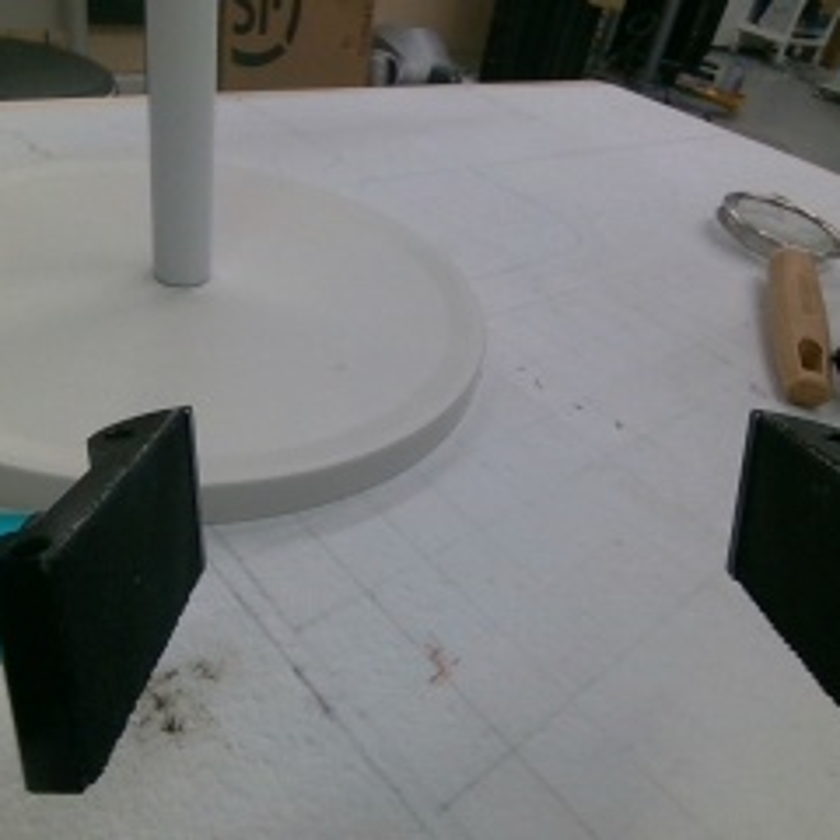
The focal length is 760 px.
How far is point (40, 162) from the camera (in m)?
0.32
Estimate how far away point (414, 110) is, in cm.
53.7
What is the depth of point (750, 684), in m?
0.18
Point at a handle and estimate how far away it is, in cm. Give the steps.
Pixel: (796, 295)
Edge pixels: (773, 332), (828, 323)
Size in pixels = sqrt((828 - 773)**2 + (332 - 323)**2) = 56 px
Physical size ~ 2.3 cm
Distance = focal length * physical size / size in pixels = 760 * 2.3 / 56 = 31.2 cm
